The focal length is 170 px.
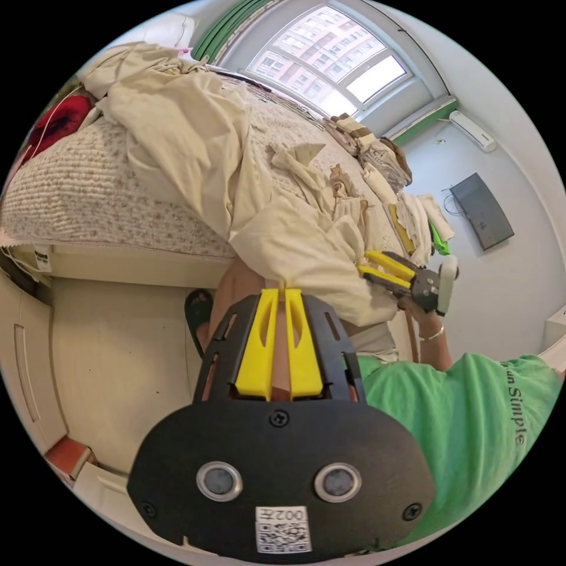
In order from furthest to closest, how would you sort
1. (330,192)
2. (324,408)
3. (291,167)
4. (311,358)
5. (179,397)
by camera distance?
(179,397), (330,192), (291,167), (311,358), (324,408)

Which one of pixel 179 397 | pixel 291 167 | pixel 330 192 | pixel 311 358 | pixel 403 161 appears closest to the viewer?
pixel 311 358

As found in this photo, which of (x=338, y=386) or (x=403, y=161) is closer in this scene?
(x=338, y=386)

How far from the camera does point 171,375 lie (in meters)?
0.508

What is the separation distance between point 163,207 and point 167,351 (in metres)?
0.576

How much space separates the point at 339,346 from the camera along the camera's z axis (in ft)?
0.253

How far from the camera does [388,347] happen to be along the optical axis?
0.351 metres

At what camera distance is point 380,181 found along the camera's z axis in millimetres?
752

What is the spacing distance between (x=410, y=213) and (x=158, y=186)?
0.957 meters

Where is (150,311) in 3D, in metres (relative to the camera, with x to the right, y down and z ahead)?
(-0.553, 0.091, 0.540)

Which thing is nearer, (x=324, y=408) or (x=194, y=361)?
(x=324, y=408)

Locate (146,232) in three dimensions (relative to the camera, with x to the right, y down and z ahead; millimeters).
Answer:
(-237, -96, 214)

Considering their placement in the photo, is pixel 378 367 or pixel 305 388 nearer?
pixel 305 388

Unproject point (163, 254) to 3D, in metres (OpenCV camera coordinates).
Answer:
(-0.244, -0.069, 0.273)

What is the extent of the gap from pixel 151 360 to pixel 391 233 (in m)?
1.158

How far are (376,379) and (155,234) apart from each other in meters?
0.455

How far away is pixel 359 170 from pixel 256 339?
119.6cm

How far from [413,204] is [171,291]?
122.7 cm

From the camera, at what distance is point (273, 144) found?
28.5 centimetres

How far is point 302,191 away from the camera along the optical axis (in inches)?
12.06

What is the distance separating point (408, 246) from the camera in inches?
26.13

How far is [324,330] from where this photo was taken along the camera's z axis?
0.281 feet

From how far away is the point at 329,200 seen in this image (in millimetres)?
356
